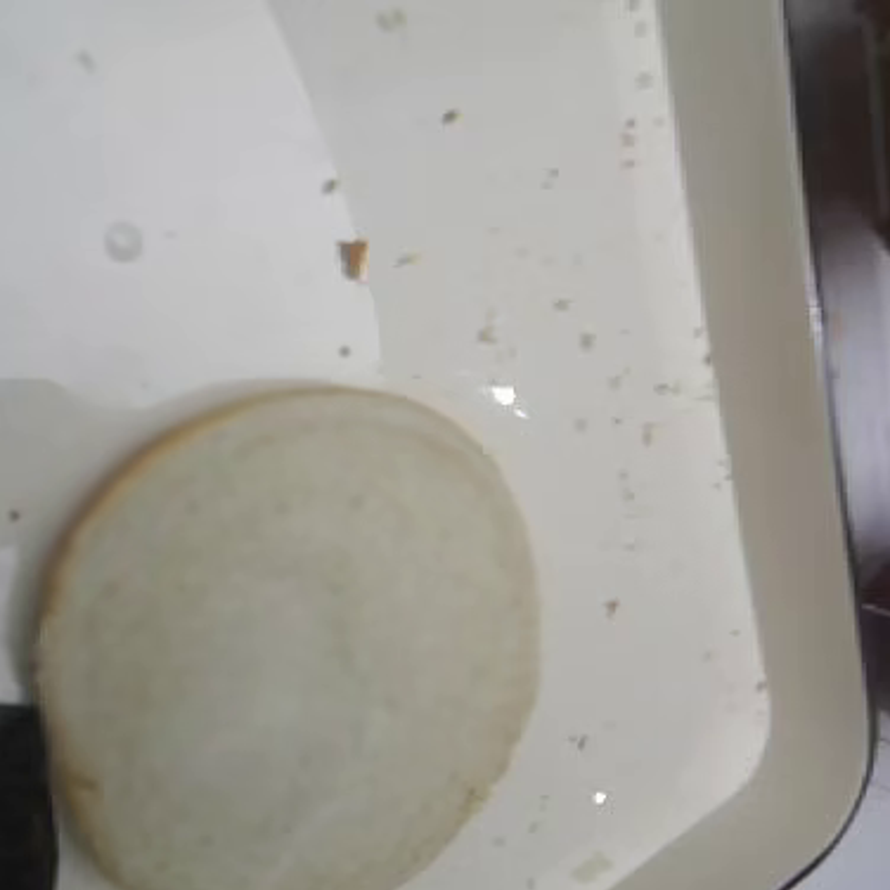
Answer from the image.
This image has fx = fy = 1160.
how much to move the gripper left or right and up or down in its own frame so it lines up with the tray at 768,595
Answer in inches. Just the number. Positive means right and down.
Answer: (+2.7, +1.9)
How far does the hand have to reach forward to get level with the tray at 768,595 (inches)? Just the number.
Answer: 5.7
